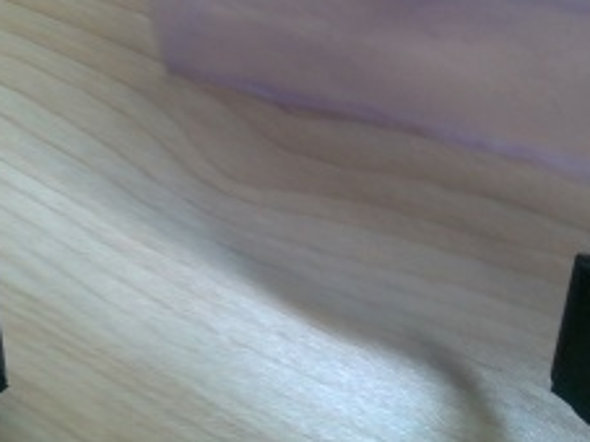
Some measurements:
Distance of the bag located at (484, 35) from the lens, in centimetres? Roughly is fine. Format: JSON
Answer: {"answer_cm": 17}
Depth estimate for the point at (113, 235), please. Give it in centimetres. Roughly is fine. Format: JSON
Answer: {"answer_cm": 13}
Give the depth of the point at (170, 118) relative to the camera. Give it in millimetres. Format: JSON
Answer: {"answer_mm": 148}
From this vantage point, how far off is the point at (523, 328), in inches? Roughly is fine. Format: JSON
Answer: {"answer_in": 5}
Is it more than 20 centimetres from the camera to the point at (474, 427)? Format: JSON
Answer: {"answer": false}
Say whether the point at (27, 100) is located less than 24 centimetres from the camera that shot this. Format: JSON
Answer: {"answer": true}
